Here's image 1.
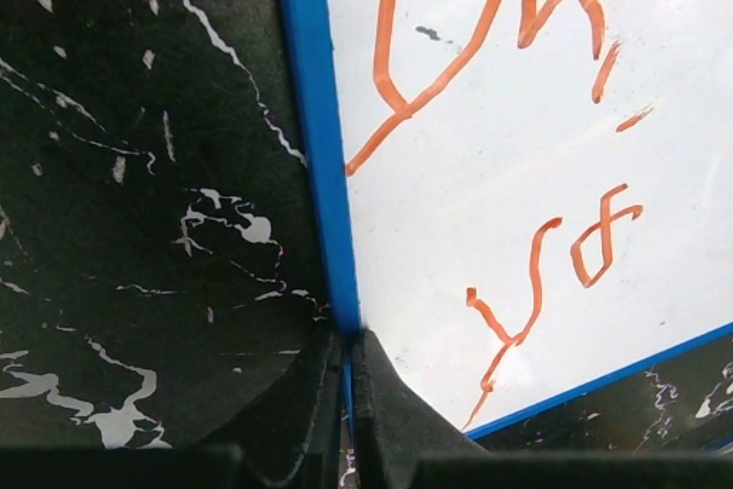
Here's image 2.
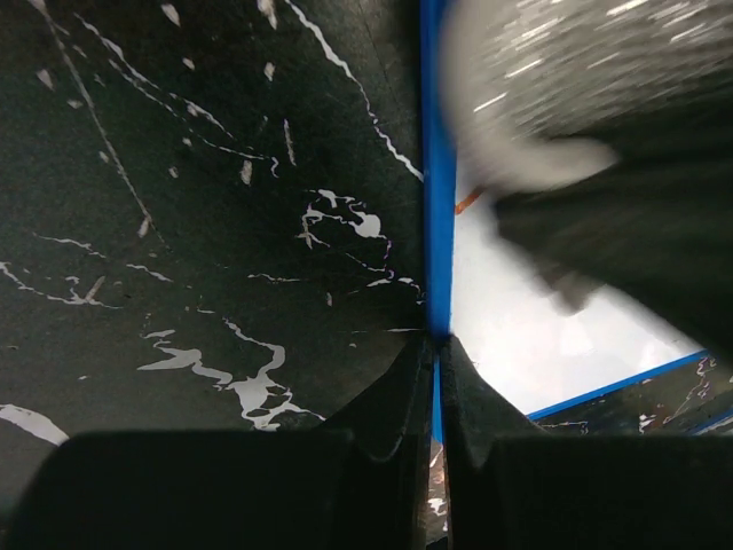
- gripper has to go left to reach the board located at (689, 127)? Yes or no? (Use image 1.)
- no
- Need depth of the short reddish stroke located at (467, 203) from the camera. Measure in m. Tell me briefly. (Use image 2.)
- Measured from the camera, the short reddish stroke located at (467, 203) is 0.111 metres away.
